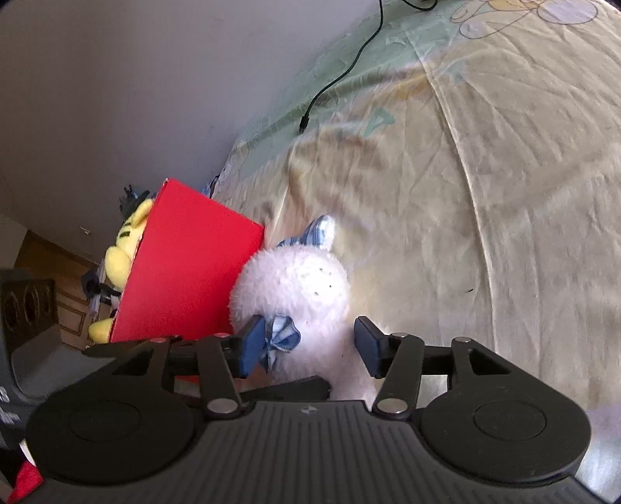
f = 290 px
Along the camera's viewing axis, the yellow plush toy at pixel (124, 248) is 0.24 m out.
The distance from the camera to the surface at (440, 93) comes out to 0.20 m.
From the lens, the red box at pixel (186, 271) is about 0.26 m away.
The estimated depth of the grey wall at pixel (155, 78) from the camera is 0.57 m.
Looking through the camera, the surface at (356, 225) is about 0.22 m away.
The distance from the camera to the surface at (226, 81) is 0.59 m.
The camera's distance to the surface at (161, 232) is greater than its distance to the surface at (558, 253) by 0.16 m.
